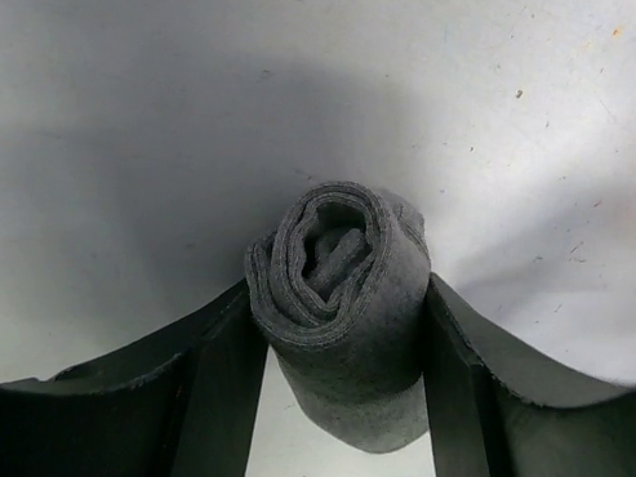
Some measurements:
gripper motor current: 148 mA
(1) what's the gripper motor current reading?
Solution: 148 mA
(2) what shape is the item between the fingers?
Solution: Roughly cylindrical, with a spiral end
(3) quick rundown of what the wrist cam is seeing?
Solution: A rolled-up piece of grey fabric, which looks like a sock, sits between two dark gripper fingers. Below it is a pale surface with small specks and soft shadows. No other objects are in view.
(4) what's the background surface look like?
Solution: Pale, flat, with scattered specks
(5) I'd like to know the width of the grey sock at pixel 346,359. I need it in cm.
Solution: ~4.1 cm
